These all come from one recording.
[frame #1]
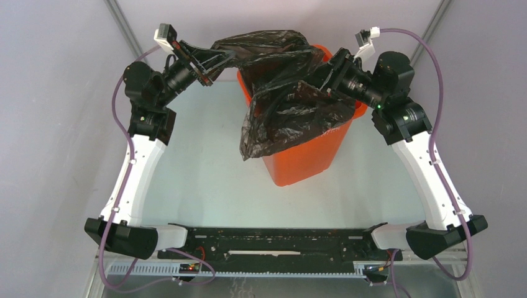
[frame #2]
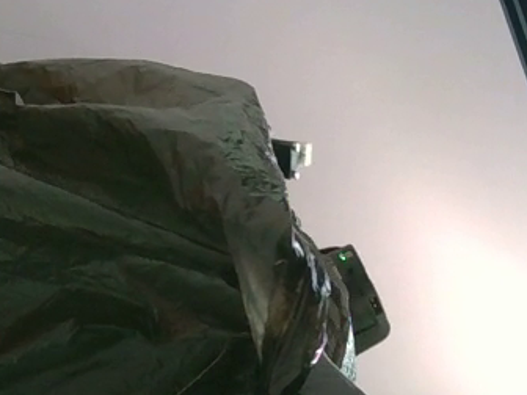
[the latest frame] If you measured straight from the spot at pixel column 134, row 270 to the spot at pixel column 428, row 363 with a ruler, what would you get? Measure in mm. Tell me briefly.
It's about 770 millimeters.
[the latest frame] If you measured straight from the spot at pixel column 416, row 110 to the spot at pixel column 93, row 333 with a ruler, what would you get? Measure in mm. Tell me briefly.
I get 717 millimeters.
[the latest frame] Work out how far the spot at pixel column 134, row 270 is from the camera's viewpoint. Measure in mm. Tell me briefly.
Roughly 186 millimeters from the viewpoint.
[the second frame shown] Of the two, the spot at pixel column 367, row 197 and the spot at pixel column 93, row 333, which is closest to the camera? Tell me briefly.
The spot at pixel column 93, row 333, by the look of it.
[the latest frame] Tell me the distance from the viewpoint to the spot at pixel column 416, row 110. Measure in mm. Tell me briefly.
About 848 millimeters.
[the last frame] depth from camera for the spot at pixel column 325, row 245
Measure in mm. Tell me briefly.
The depth is 858 millimeters.
